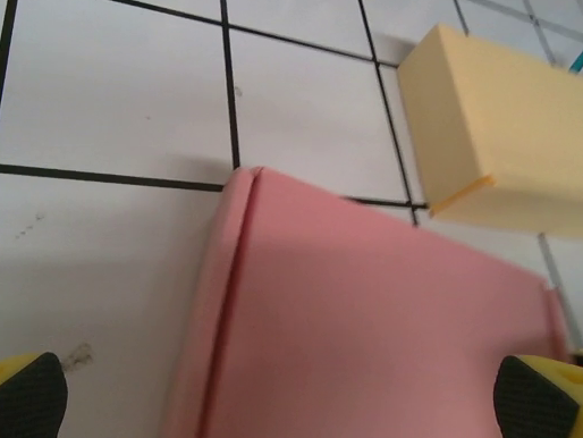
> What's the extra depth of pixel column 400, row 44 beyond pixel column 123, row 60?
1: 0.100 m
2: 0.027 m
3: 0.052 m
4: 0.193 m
1
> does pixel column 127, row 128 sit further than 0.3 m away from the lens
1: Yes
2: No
2
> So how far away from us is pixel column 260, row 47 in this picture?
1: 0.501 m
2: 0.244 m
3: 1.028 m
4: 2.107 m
2
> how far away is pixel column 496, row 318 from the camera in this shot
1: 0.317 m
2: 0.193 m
2
